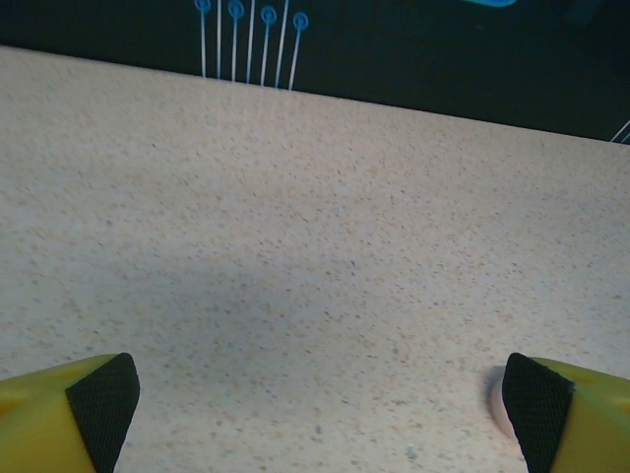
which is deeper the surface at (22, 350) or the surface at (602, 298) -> the surface at (602, 298)
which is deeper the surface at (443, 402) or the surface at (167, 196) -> the surface at (167, 196)
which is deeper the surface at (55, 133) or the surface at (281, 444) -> the surface at (55, 133)
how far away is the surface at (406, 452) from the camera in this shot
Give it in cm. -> about 25.3 centimeters
